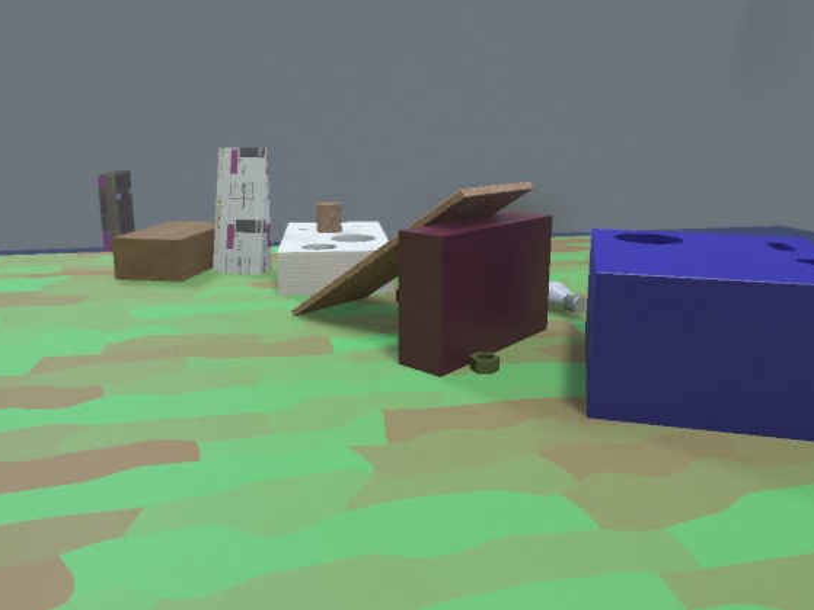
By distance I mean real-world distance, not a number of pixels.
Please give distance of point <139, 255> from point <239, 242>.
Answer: 9.5 centimeters
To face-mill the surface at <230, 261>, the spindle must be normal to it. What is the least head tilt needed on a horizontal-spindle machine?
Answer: 12 degrees
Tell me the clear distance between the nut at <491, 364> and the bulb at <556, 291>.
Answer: 12.2 centimeters
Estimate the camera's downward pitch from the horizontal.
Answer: 15 degrees
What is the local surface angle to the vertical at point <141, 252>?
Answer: 0 degrees
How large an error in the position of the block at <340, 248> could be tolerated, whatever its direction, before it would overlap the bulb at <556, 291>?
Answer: 13.4 centimeters
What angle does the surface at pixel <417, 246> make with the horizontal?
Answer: 90 degrees
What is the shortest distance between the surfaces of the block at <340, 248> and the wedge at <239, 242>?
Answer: 1.5 centimeters
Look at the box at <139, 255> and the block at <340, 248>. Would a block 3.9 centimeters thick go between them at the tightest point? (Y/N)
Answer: Y
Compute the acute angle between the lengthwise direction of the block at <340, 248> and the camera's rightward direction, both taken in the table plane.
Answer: 83 degrees
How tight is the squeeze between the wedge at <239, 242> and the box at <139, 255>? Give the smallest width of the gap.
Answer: 0.8 centimeters
